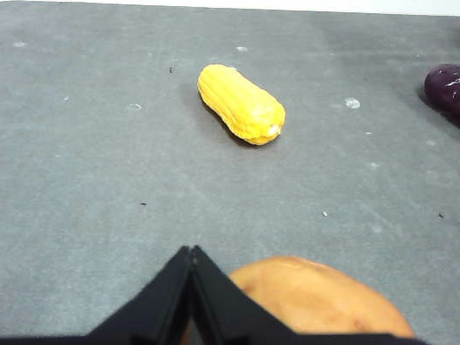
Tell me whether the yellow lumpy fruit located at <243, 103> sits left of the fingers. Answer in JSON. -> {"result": false}
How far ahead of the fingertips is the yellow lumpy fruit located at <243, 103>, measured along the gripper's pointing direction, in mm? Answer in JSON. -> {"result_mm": 238}
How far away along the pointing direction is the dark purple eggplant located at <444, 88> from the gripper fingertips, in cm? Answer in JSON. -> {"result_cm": 29.8}
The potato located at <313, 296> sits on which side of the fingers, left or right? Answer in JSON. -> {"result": "right"}
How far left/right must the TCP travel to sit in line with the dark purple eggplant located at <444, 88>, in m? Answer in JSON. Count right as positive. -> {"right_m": 0.255}
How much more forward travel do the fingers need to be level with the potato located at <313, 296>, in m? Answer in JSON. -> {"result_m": 0.010}
